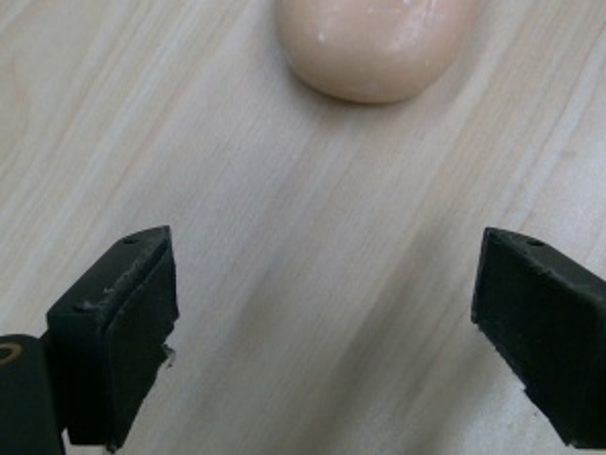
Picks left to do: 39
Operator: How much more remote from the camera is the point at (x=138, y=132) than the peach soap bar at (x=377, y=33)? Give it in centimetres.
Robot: 2.9 cm
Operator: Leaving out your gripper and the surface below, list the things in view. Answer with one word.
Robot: Soap
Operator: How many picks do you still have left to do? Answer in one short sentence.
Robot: I have 39 picks left to do.
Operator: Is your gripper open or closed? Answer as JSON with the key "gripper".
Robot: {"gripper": "open"}
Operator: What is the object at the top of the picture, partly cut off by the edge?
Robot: A smooth, rounded peach-coloured object, likely soap
